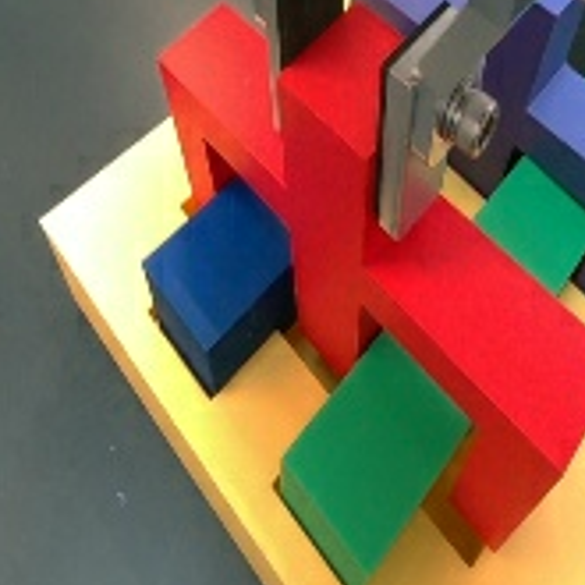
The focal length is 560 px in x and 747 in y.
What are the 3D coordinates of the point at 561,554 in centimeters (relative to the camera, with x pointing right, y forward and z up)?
(9.3, 18.6, -6.8)

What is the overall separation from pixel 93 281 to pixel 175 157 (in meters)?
0.057

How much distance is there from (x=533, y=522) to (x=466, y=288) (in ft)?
0.284

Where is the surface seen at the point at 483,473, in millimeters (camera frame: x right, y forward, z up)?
(55, 157, -39)

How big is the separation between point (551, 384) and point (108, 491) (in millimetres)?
192

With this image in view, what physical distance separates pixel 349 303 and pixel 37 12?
31.1 cm

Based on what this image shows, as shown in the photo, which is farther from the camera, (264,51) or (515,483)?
(264,51)

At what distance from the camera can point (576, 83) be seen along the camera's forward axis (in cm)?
21.7

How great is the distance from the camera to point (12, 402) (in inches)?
10.41

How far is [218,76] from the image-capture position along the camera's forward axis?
18.1 cm

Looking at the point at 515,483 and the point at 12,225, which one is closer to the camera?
the point at 515,483

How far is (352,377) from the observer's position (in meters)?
0.183

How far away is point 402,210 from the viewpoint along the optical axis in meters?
0.130

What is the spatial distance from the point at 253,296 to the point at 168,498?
0.312 ft

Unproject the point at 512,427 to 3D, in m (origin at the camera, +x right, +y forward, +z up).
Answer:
(0.052, 0.130, -0.024)

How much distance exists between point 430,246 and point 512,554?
9.3 centimetres

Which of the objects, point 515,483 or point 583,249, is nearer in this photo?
point 515,483

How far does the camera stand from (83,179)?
31.7 cm

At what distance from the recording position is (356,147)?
125 mm

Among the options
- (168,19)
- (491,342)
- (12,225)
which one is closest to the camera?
(491,342)

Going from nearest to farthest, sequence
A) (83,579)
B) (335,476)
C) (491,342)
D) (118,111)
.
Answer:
(491,342) → (335,476) → (83,579) → (118,111)

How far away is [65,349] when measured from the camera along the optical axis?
0.275 metres

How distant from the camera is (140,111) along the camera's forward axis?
1.110 feet
